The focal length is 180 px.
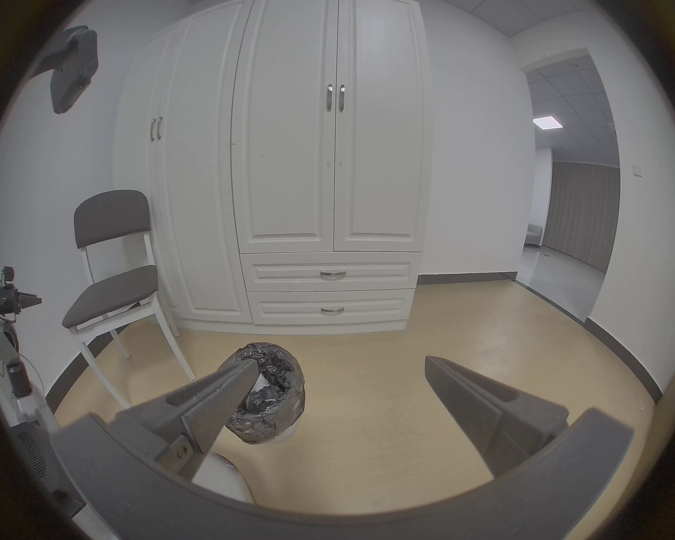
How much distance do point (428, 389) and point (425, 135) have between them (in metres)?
1.006

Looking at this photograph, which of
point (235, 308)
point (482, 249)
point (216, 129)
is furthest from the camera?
point (482, 249)

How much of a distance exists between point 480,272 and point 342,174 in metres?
1.635

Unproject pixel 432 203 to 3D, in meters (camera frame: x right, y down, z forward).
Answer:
(0.699, -0.488, 1.195)

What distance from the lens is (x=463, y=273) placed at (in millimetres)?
1460

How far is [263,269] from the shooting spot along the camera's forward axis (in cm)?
74.6

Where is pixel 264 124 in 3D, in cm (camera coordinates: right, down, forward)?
(-26.9, -53.7, 53.1)

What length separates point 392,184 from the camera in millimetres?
654

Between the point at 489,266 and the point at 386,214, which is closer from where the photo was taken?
the point at 386,214

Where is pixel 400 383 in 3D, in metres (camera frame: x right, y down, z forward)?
(0.252, 0.450, 0.632)

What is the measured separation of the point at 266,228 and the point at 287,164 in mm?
257

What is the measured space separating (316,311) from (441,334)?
690mm

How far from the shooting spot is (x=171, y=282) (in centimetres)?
73.1

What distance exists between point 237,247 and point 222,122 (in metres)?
0.514

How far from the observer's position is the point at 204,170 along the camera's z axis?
1.861ft

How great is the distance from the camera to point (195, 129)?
49.4 cm

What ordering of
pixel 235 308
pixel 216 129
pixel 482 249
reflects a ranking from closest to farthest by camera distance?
1. pixel 216 129
2. pixel 235 308
3. pixel 482 249

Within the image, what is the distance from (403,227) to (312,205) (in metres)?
0.381

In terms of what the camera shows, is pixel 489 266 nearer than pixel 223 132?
No

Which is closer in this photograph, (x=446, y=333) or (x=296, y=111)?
(x=296, y=111)

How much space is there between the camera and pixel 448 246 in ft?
4.386

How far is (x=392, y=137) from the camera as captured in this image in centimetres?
58.3

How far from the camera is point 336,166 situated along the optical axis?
0.616 metres
